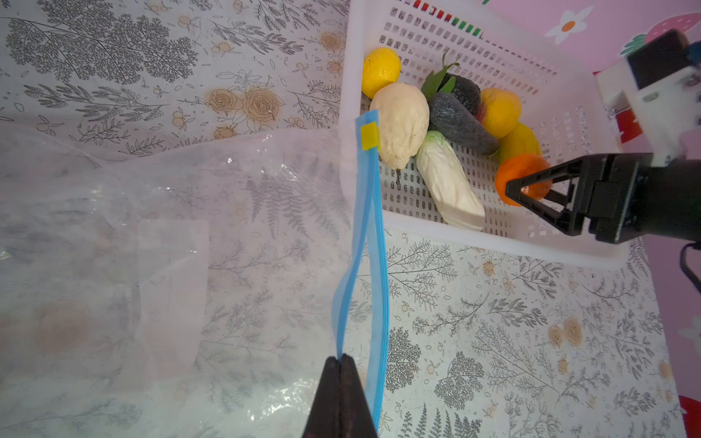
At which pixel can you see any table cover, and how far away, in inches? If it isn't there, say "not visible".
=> [493, 341], 12.8 inches
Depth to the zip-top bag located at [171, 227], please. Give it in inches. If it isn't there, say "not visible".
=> 9.4 inches
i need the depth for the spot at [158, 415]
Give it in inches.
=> 8.2 inches
